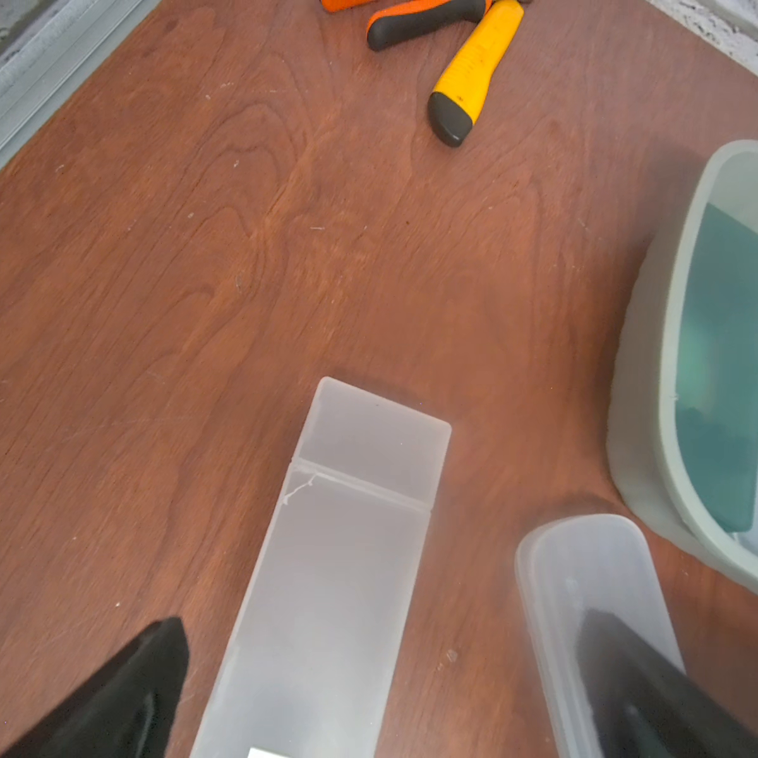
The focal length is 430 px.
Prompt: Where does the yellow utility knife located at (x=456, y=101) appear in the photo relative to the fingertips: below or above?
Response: Above.

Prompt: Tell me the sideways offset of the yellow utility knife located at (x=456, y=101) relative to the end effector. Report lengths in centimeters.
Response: 4.6cm right.

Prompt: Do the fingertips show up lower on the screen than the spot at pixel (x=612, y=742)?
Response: No.

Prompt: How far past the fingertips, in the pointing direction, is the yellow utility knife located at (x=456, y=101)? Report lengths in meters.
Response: 0.274m.

